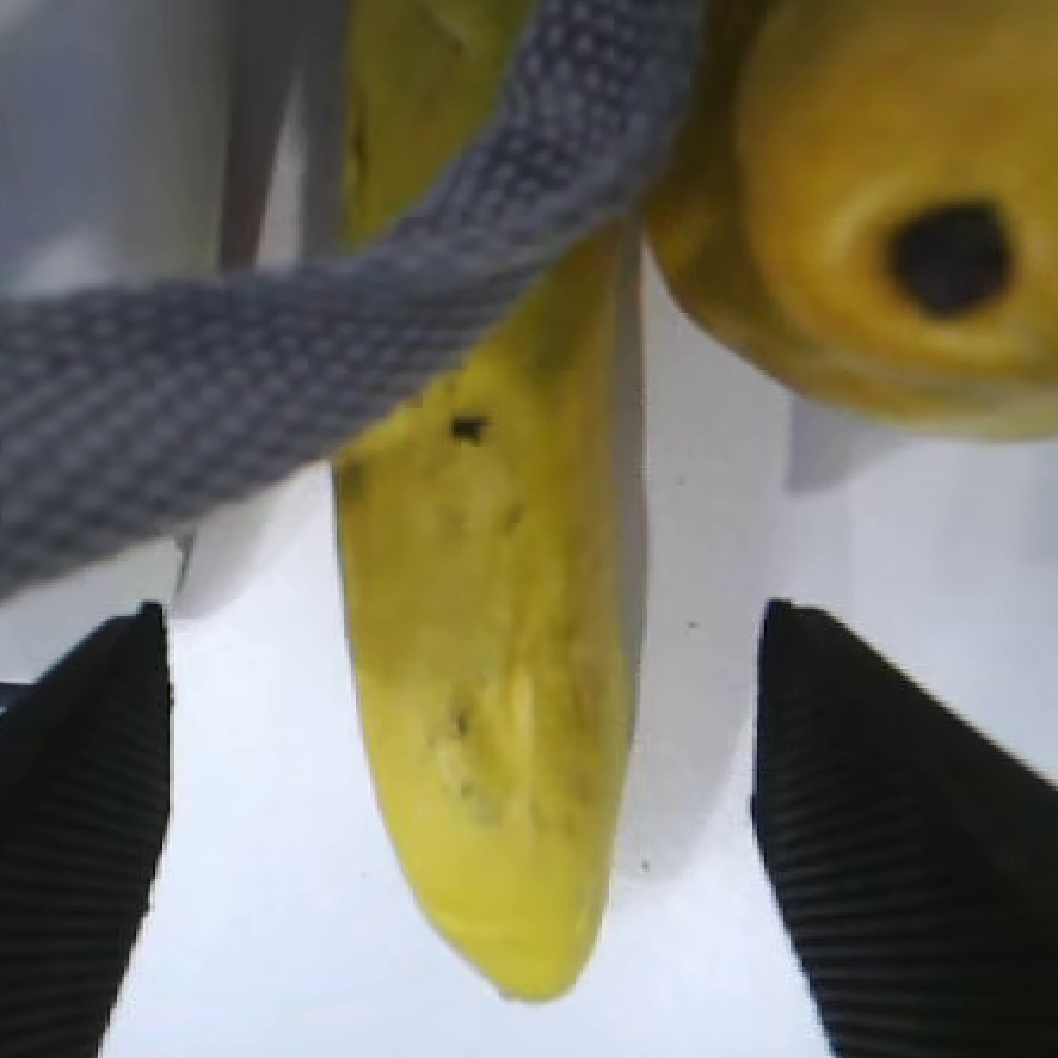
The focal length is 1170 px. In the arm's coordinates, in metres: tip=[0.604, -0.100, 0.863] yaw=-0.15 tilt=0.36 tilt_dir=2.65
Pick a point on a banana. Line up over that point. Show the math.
Banana: pixel (497, 677)
Where the gripper would land: (454, 687)
Gap right in the image ~ 0.005 m
Gap up in the image ~ 0.002 m
Image right, in the arm's axes = (cos(yaw), sin(yaw)) = (cos(-0.15), sin(-0.15)) = (0.989, -0.149)
Image up, in the arm's axes = (-sin(yaw), cos(yaw)) = (0.149, 0.989)
Move = gap right * image right + gap up * image up = 0.005 * (0.989, -0.149) + 0.002 * (0.149, 0.989) = (0.005, 0.001) m
New position = tip + move = (0.604, -0.100) + (0.005, 0.001) = (0.609, -0.099) m
Length of the move = sqrt(0.005**2 + 0.001**2) = 0.005 m
Lined up to begin with (within 0.02 m)? 0.005 < 0.02, so yes
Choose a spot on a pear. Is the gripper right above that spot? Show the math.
Pear: pixel (963, 199)
Where the gripper would land: (454, 687)
Gap right in the image ~ 0.040 m
Gap up in the image ~ 0.054 m
Image right, in the arm's axes = (cos(yaw), sin(yaw)) = (cos(-0.15), sin(-0.15)) = (0.989, -0.149)
Image up, in the arm's axes = (-sin(yaw), cos(yaw)) = (0.149, 0.989)
Move = gap right * image right + gap up * image up = 0.040 * (0.989, -0.149) + 0.054 * (0.149, 0.989) = (0.048, 0.047) m
New position = tip + move = (0.604, -0.100) + (0.048, 0.047) = (0.652, -0.053) m
Length of the move = sqrt(0.048**2 + 0.047**2) = 0.067 m
Lined up (within 0.02 m)? 0.067 >= 0.02, so no
